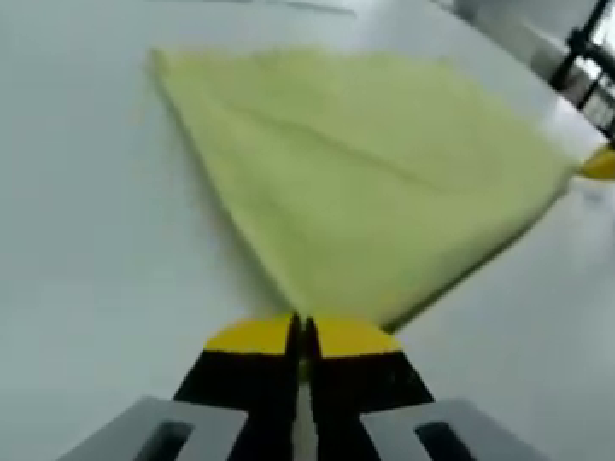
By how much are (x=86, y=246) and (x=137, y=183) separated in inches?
1.64

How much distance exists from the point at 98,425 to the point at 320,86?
250 mm

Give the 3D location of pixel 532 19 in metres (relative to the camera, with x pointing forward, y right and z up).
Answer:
(3.372, 2.920, 2.500)

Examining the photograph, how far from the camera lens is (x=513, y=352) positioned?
0.525 feet

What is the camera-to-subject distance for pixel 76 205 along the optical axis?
13.7 centimetres

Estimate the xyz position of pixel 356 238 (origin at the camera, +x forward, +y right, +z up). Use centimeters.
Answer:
(17.0, 2.3, -0.4)

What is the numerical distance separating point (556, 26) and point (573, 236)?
4.752 metres

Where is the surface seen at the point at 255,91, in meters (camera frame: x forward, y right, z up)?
(0.225, -0.035, 0.091)

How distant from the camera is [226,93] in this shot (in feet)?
0.708

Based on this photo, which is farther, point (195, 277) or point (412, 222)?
point (412, 222)

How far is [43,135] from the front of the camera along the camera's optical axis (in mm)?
151

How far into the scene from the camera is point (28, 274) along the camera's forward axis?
11.1 centimetres

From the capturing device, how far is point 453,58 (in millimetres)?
437

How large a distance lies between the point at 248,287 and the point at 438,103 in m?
0.248

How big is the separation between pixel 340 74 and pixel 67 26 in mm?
240

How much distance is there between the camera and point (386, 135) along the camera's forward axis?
235mm

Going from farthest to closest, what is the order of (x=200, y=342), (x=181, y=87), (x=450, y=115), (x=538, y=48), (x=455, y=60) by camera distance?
(x=538, y=48), (x=455, y=60), (x=450, y=115), (x=181, y=87), (x=200, y=342)

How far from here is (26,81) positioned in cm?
16.7

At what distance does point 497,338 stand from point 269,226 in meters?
0.129

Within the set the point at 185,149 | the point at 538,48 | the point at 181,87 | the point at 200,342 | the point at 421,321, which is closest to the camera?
the point at 200,342

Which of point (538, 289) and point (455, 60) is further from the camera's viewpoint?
point (455, 60)

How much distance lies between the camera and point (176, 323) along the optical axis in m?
0.125

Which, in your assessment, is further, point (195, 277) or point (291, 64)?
point (291, 64)
